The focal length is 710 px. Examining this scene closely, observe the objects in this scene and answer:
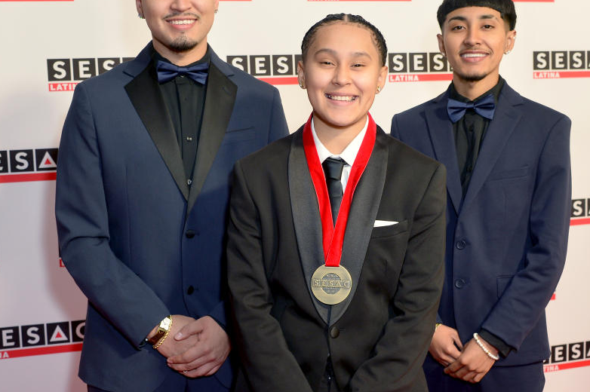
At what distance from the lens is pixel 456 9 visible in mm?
2539

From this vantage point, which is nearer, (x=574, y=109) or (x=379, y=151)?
(x=379, y=151)

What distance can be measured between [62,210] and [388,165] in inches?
38.0

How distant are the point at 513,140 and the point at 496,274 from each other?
1.49 ft

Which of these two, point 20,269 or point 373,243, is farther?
point 20,269

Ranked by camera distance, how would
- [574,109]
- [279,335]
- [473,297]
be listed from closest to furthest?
[279,335]
[473,297]
[574,109]

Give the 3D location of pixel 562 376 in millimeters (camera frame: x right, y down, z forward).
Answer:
(1466, 992, 3928)

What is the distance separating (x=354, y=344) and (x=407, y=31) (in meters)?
2.17

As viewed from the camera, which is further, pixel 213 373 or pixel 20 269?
pixel 20 269

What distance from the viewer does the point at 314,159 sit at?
6.35 ft

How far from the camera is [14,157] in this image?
313 centimetres

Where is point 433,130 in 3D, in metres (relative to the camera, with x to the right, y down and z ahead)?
(0.48, -0.23, 2.50)

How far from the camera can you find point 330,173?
6.33ft

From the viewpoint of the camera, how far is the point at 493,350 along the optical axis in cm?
233

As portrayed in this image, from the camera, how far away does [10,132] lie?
3.11 m

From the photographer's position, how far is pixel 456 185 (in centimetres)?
241

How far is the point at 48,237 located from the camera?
3.19 m

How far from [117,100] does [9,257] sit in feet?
4.47

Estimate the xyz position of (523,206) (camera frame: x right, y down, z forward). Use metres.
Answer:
(0.77, 0.04, 2.42)

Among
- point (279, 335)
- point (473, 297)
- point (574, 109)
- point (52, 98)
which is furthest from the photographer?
point (574, 109)

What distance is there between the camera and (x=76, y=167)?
210 cm

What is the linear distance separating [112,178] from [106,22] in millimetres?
1313

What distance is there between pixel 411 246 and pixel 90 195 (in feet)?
3.09
